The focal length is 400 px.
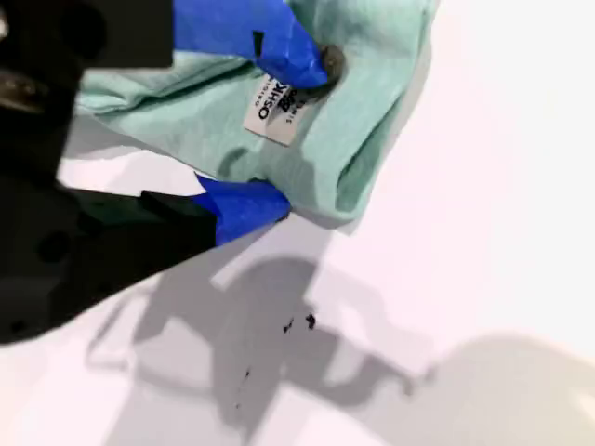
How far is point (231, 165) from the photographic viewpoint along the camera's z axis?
0.130 metres

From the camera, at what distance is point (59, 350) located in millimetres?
156

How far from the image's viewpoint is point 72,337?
0.155 meters

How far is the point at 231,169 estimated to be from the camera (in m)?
0.130

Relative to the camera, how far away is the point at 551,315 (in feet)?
0.292

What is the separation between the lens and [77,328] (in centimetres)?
15.6

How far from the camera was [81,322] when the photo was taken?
0.509 feet
